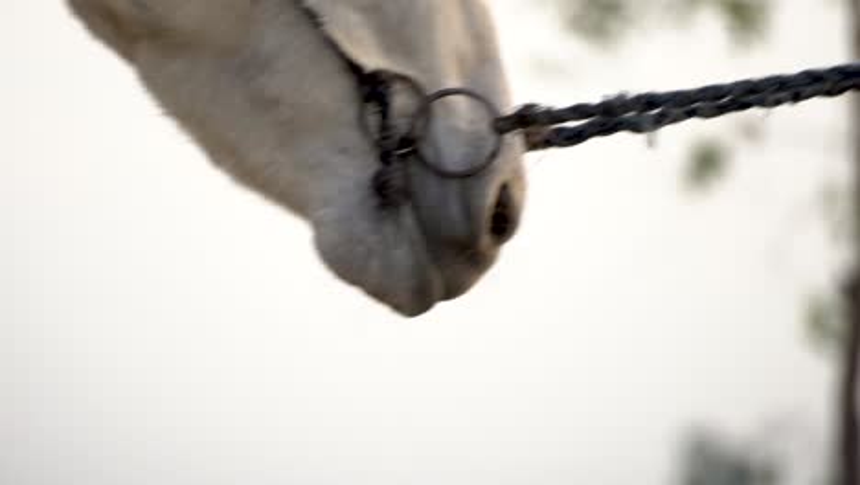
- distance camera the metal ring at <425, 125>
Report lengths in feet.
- about 6.5ft
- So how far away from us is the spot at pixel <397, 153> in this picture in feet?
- about 6.5ft
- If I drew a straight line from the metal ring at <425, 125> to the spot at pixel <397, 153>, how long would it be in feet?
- about 0.1ft
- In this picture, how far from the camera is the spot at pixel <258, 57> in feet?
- about 6.8ft
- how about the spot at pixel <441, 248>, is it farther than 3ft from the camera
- yes
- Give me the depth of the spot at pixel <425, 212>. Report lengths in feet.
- about 6.5ft
